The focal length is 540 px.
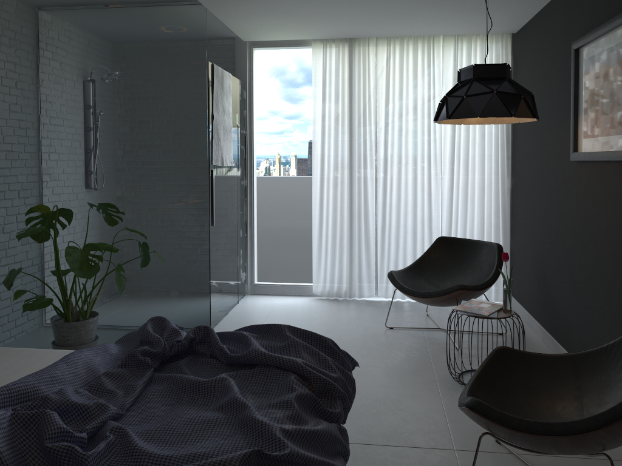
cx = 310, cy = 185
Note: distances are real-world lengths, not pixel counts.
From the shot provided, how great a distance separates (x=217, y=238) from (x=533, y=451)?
9.49ft

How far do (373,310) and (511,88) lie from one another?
98.9 inches

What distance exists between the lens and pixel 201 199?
4.15m

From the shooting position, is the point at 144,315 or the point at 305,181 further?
the point at 305,181

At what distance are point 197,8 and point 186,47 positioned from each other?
30 cm

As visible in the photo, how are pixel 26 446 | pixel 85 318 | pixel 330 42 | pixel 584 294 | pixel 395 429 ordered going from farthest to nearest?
pixel 330 42, pixel 85 318, pixel 584 294, pixel 395 429, pixel 26 446

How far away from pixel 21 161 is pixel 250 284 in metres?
2.37

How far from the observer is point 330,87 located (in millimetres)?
5104

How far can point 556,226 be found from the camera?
3682 mm

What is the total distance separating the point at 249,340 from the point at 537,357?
4.42 feet

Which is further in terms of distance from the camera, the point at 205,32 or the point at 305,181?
the point at 305,181

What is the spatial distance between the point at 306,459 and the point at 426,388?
6.13ft

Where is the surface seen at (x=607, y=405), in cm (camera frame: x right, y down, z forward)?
(118, 88, 214)

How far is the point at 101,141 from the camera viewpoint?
4.23 m

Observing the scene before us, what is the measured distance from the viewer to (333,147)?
5.16 m

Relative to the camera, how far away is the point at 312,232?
5.19 m

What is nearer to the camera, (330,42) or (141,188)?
(141,188)

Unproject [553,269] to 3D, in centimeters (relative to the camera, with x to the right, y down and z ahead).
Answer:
(169, 59, 374)

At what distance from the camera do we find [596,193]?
302 centimetres

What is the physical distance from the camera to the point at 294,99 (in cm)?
529

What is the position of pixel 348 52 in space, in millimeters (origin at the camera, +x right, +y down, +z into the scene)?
(358, -1251, 5054)

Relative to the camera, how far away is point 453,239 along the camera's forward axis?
4.53 metres

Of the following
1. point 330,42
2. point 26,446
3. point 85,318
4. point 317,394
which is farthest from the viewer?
point 330,42
